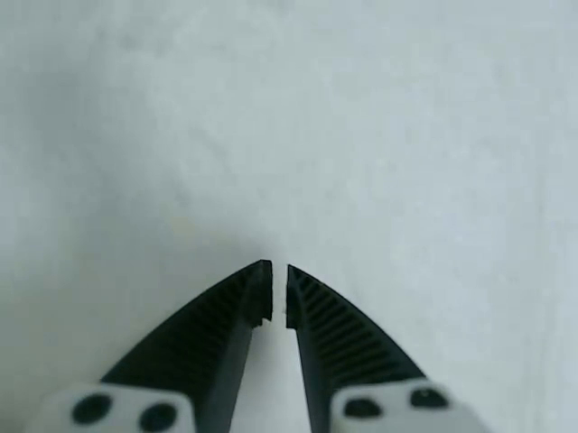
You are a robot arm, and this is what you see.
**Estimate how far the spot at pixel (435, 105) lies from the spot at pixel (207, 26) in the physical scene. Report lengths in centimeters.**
Approximately 8.7 centimeters

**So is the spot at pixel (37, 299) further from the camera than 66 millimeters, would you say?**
Yes

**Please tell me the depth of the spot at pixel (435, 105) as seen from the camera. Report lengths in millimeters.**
Approximately 146 millimeters

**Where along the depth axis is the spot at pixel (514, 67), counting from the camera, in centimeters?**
Approximately 14.8 centimeters

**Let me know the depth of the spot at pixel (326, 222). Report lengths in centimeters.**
Approximately 14.1 centimeters

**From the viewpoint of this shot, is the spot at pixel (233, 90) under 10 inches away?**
Yes

